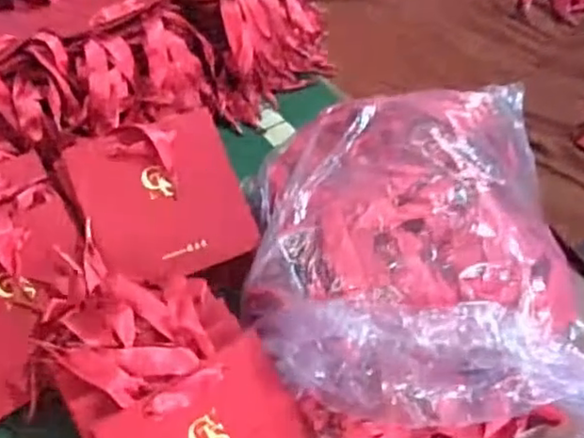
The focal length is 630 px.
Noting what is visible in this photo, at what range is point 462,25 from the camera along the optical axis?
999mm

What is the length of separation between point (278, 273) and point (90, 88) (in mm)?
278

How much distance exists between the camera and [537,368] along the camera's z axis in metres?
0.46

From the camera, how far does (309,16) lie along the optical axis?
2.655 feet

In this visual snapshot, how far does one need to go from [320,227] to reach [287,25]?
0.35 meters

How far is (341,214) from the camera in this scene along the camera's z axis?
20.68 inches

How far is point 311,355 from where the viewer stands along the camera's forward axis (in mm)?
463

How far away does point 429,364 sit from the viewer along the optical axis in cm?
46.8

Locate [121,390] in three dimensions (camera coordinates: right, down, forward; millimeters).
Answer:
(-120, 121, 427)

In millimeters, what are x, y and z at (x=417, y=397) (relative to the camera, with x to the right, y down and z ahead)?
(87, 128, 450)

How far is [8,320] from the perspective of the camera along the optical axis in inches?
19.35

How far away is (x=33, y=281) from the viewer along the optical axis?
50.5 centimetres

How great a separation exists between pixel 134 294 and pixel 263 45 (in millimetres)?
400

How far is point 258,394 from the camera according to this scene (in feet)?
1.56

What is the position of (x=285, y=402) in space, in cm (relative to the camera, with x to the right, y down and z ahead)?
(-0.6, 14.4, 48.7)

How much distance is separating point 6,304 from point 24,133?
193 mm

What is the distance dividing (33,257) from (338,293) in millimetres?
251

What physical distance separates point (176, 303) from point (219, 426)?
0.317ft
